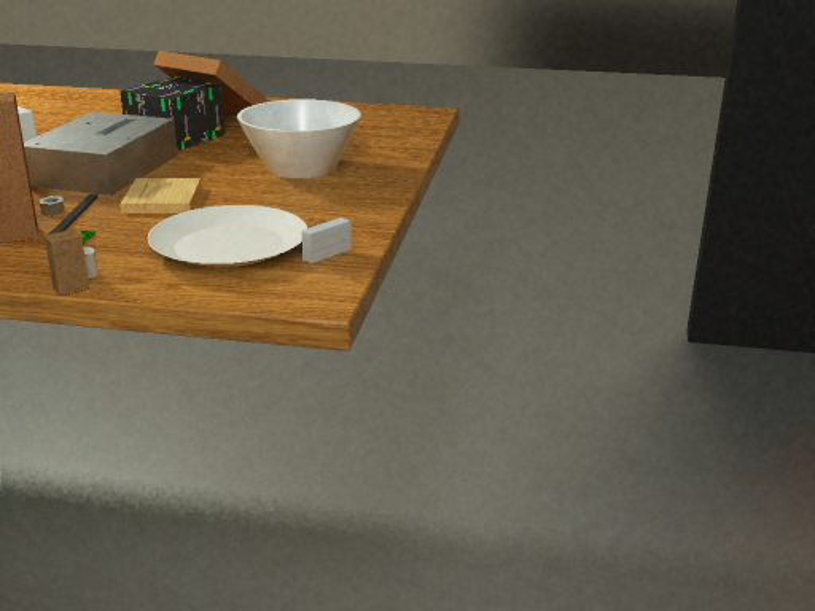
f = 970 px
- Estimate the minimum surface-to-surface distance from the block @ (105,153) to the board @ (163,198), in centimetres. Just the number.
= 1.5
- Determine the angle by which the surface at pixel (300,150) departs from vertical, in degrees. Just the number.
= 26
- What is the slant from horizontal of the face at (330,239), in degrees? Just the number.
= 90
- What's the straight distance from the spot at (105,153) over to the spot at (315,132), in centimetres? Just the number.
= 25.4
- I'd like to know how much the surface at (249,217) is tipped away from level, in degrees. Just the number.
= 28
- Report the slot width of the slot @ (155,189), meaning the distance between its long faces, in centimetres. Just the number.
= 3.2
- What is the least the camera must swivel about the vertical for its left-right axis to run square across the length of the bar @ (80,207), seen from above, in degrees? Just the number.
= 3
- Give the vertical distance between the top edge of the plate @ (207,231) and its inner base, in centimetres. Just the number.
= 1.5
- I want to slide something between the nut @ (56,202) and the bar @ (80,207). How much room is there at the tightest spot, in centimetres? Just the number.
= 1.2
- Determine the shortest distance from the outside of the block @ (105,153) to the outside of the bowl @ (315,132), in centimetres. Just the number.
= 10.4
